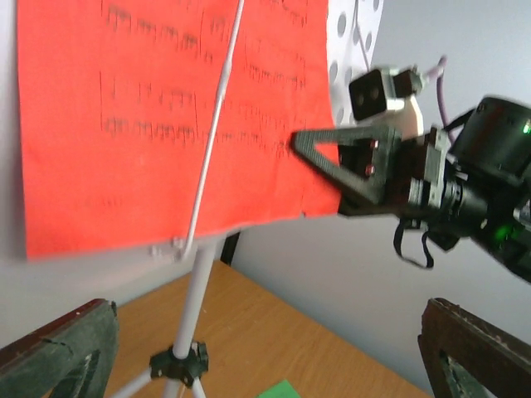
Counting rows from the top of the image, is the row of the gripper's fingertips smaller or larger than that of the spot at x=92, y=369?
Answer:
smaller
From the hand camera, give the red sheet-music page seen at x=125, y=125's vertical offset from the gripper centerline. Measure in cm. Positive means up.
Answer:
4
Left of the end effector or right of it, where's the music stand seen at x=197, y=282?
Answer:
left
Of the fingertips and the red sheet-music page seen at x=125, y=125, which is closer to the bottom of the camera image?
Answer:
the fingertips
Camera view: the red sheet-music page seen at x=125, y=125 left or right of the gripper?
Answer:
left
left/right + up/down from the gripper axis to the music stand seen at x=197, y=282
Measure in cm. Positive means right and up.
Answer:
[-7, -15]
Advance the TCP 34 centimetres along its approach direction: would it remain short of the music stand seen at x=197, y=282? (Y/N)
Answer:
N
